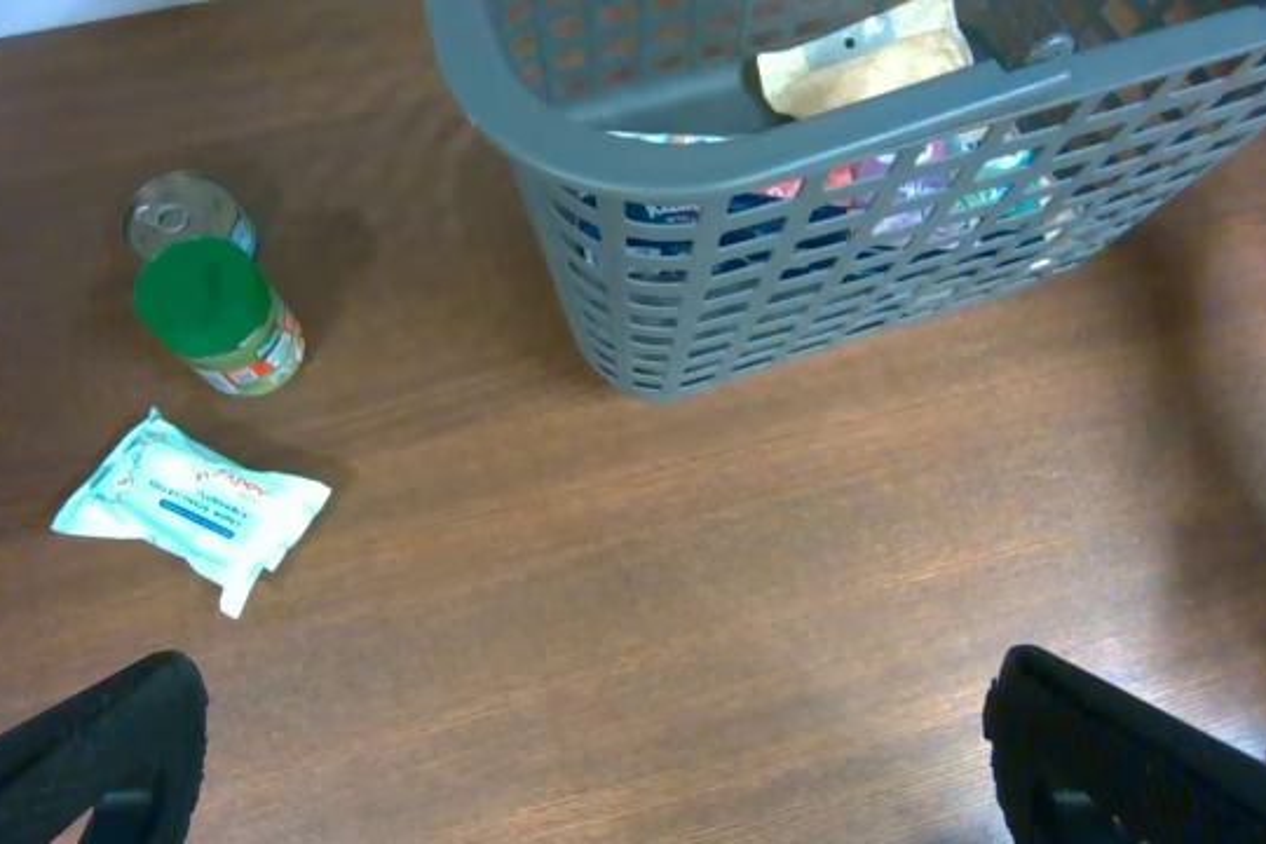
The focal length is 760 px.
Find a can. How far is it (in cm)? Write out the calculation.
Location: (181, 209)
Edge pixels: (124, 216), (244, 213)
Size in pixels = √((244 − 124)² + (216 − 213)²) = 120 px
Physical size ≈ 7.6 cm
Distance = focal length × physical size ÷ size in pixels = 760 × 7.6 ÷ 120 = 48.1 cm
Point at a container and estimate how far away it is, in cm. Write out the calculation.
Location: (207, 303)
Edge pixels: (183, 357), (262, 277)
Size in pixels = √((262 − 183)² + (357 − 277)²) = 112 px
Physical size ≈ 6.1 cm
Distance = focal length × physical size ÷ size in pixels = 760 × 6.1 ÷ 112 = 41.4 cm
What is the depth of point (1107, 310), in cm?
51.4
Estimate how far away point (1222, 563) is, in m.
0.450
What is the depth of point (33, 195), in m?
0.541
